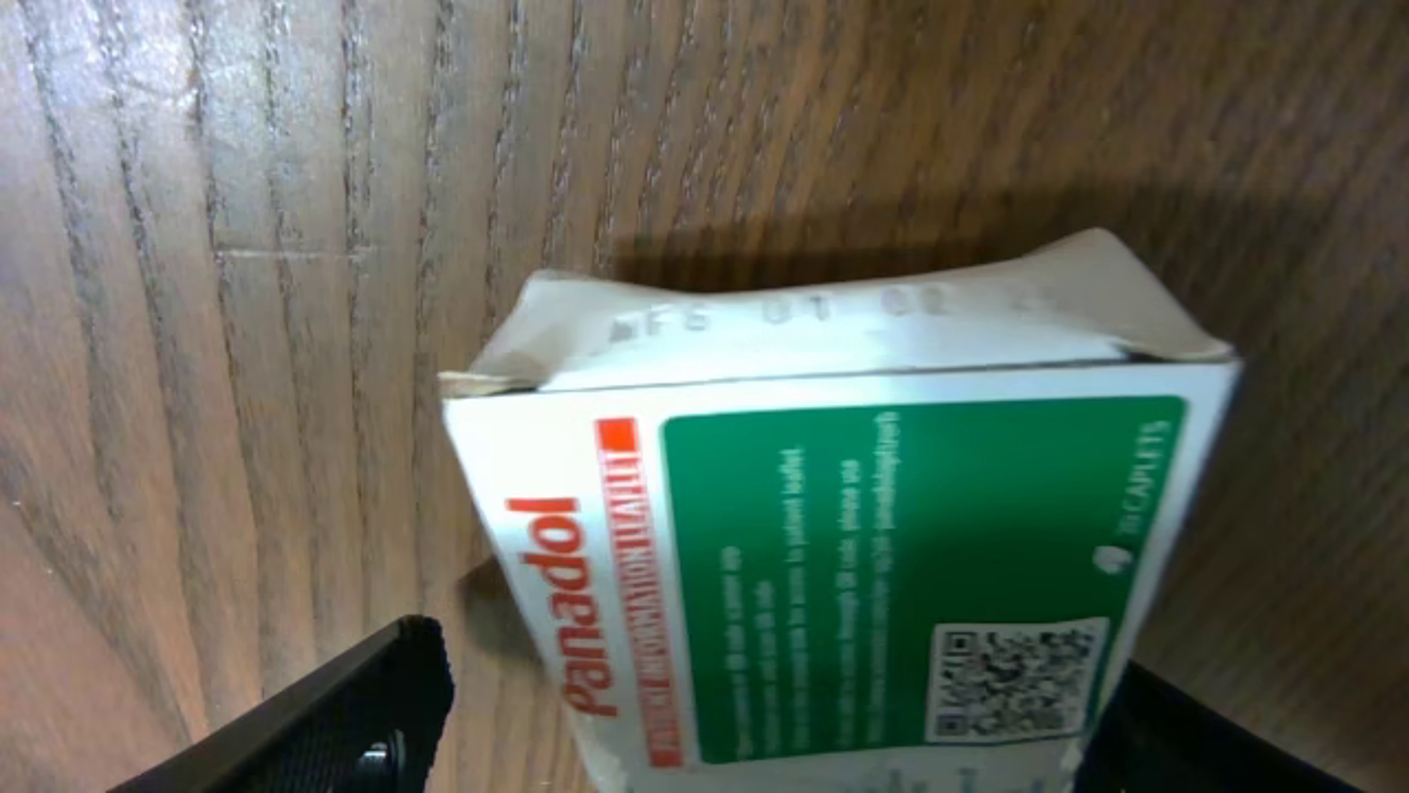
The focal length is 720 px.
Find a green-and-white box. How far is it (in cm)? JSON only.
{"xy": [833, 487], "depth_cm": 5.3}
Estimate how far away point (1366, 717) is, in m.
0.103
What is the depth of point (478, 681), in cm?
11.0
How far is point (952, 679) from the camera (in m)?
0.062
